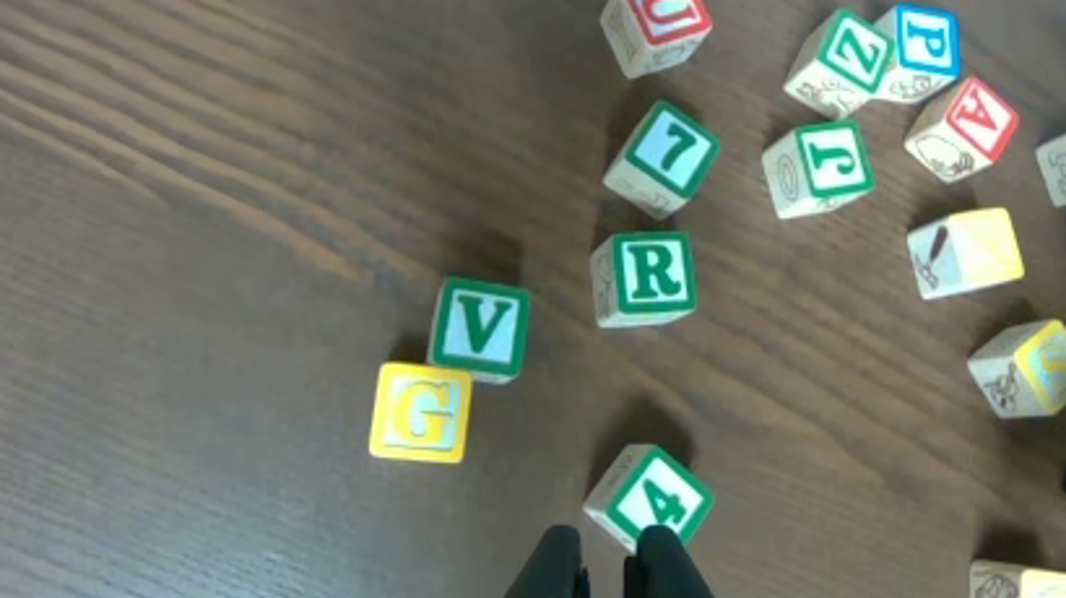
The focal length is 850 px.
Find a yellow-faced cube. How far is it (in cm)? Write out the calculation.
Position in the image: (419, 425)
Opposite edges: (376, 408), (466, 420)
Span in the image = sqrt((466 - 376)^2 + (420 - 408)^2) = 91 px
Physical span ≈ 2.9 cm
Distance from the camera = focal length * physical span / span in the image = 850 * 2.9 / 91 = 27.1 cm
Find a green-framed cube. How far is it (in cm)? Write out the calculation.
Position in the image: (482, 310)
Opposite edges: (432, 322), (527, 339)
Span in the image = sqrt((527 - 432)^2 + (339 - 322)^2) = 97 px
Physical span ≈ 3.2 cm
Distance from the camera = focal length * physical span / span in the image = 850 * 3.2 / 97 = 28.0 cm
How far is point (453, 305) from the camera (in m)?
0.28
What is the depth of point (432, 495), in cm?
30.1
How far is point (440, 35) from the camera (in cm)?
33.6
